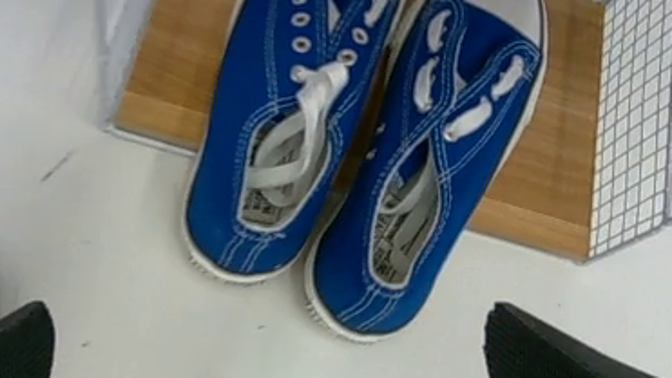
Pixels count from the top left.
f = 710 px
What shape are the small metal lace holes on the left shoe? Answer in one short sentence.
The lace holes are round.

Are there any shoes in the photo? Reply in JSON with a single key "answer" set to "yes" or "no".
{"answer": "yes"}

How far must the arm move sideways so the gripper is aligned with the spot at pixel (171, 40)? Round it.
Estimate: 6 cm to the left.

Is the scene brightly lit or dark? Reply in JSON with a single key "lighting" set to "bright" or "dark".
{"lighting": "bright"}

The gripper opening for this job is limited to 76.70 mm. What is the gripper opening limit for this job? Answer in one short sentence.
The gripper opening limit is 76.70 mm.

